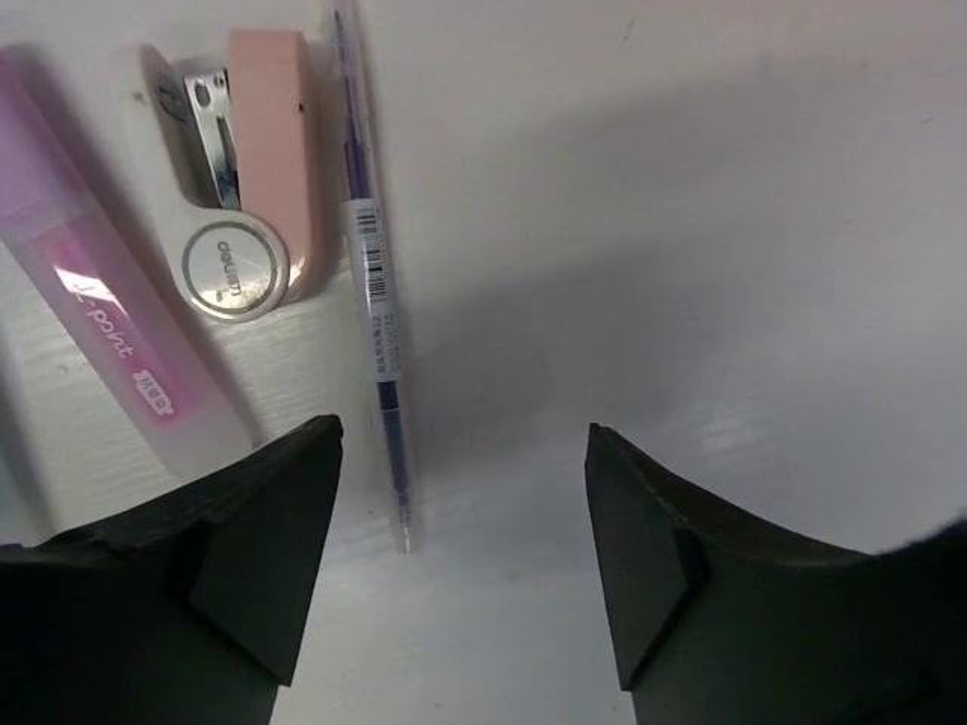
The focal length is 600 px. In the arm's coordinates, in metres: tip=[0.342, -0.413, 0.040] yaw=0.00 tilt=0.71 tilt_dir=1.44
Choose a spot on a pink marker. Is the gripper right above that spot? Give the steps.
Pink marker: pixel (58, 233)
Spot straight below the gripper: (454, 412)
Error right in the picture ≈ -0.095 m
Error up in the picture ≈ 0.049 m
Picture right, in the arm's axes = (cos(yaw), sin(yaw)) = (cos(0.00), sin(0.00)) = (1.000, 0.000)
Picture up, in the arm's axes = (-sin(yaw), cos(yaw)) = (0.000, 1.000)
Move = error right × picture right + error up × picture up = -0.095 × (1.000, 0.000) + 0.049 × (0.000, 1.000) = (-0.095, 0.049) m
New position = tip + move = (0.342, -0.413) + (-0.095, 0.049) = (0.247, -0.364) m
Distance to move = √((-0.095)² + 0.049²) = 0.107 m
Lined up (within 0.02 m)? 0.107 ≥ 0.02, so no
